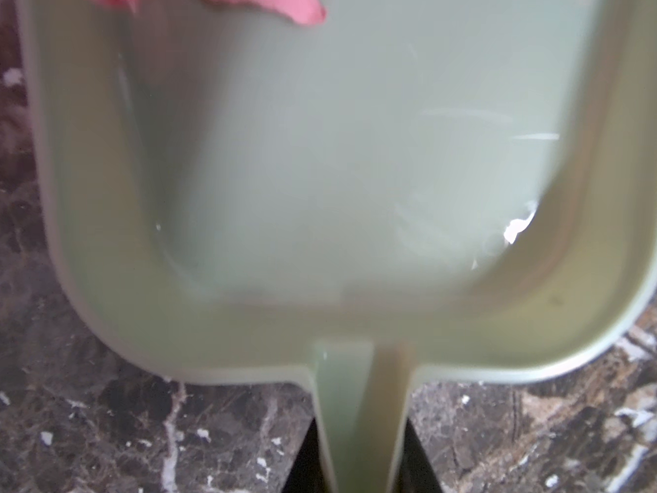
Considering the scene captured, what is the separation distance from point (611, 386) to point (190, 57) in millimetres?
158

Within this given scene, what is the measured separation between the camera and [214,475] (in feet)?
0.45

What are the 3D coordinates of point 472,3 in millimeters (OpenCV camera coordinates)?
(33, -52, 73)

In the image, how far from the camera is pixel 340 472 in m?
0.07

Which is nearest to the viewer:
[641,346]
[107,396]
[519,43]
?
[519,43]

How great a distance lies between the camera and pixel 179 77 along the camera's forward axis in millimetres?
84

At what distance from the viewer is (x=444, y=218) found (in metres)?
0.09

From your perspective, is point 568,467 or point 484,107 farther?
point 568,467

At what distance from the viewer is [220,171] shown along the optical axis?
8.8 centimetres

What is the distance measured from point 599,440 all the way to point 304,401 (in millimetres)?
109

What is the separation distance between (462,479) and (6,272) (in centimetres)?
17.1

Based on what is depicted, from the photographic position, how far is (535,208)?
83mm

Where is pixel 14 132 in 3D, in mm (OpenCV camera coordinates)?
(-84, -29, 98)

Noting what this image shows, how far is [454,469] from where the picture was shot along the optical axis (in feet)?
0.41

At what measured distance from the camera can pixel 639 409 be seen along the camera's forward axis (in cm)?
10.7

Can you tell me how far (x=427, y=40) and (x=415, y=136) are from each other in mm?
20

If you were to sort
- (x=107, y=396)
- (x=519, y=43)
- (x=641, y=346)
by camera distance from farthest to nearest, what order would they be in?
(x=107, y=396)
(x=641, y=346)
(x=519, y=43)

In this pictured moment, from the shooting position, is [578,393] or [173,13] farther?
[578,393]

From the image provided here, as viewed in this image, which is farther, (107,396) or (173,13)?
(107,396)

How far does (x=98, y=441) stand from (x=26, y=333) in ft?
0.15

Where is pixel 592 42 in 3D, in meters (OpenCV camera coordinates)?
(0.062, -0.045, 0.072)

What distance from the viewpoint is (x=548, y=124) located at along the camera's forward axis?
0.255 ft

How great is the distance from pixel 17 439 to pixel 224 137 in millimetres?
141
